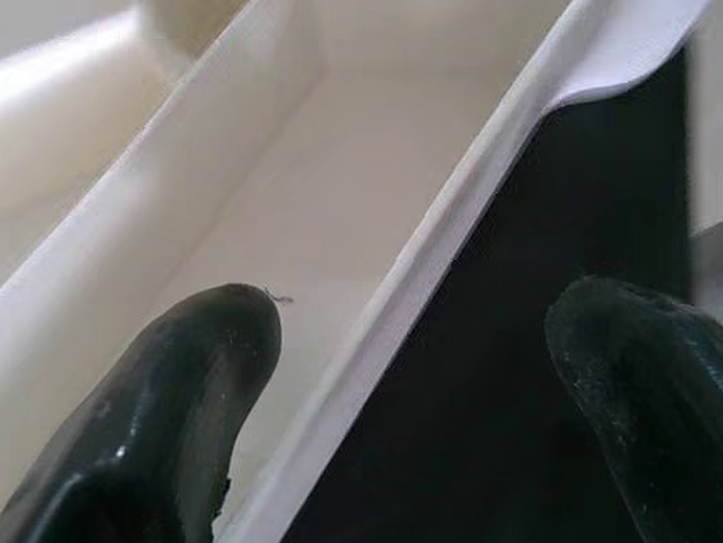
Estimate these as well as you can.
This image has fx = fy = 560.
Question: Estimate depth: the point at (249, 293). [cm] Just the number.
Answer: 9.4

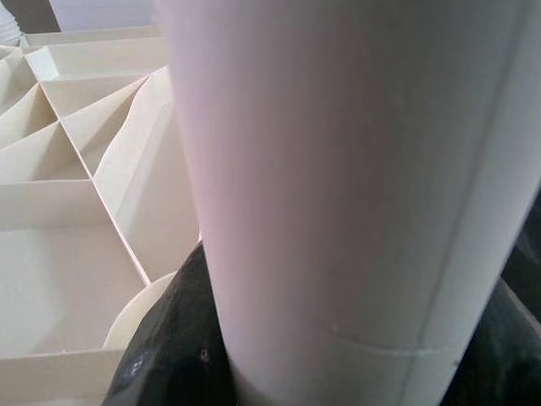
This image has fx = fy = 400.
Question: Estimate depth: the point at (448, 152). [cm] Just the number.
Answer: 4.3

